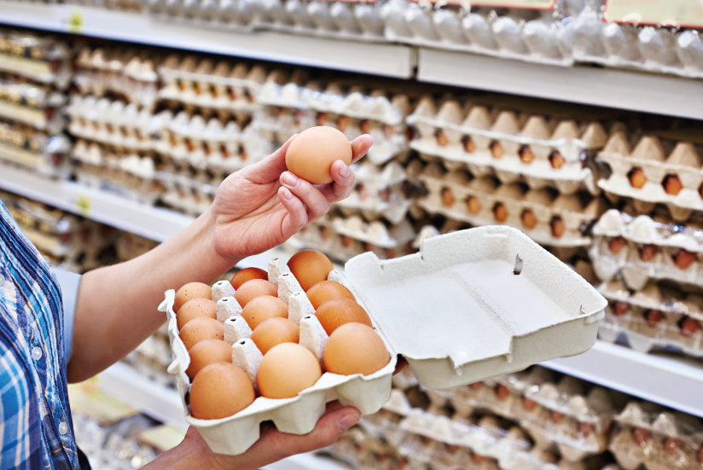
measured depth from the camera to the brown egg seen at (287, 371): 57.5 centimetres
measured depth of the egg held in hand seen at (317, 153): 72.1 centimetres
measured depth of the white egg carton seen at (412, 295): 70.5 centimetres
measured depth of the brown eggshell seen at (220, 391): 56.2 centimetres
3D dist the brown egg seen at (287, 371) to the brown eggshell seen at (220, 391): 4.5 centimetres
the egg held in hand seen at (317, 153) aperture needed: 4.7 centimetres
